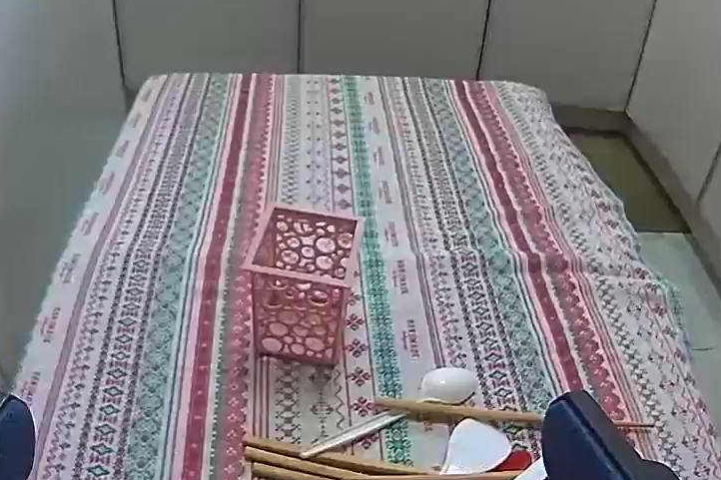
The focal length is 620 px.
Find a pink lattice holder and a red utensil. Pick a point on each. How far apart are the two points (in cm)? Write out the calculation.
Pink lattice holder: pixel (302, 312), depth ≈ 45.3 cm
Red utensil: pixel (518, 461), depth ≈ 41.0 cm
Gap in the image plane ≈ 19.5 cm
Depth gap = 45.3 - 41.0 = 4.3 cm
Total distance = √(gap in the image plane² + depth gap²) = √(19.5² + 4.3²) = 20.0 cm
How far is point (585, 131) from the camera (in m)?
1.397
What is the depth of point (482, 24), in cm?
123.7
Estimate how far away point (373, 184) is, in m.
0.686
